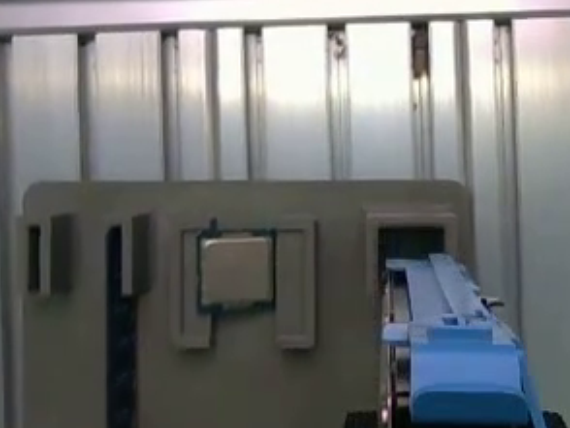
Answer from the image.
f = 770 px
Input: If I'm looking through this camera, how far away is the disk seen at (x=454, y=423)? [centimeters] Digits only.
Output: 12
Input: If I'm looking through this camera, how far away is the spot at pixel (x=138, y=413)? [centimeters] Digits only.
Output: 38
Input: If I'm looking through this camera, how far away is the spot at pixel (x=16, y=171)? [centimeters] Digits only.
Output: 39
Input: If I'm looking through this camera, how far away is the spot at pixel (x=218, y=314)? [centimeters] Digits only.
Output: 37
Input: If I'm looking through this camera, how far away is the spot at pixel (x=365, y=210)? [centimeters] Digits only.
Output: 35
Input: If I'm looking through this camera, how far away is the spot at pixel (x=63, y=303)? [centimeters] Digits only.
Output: 38
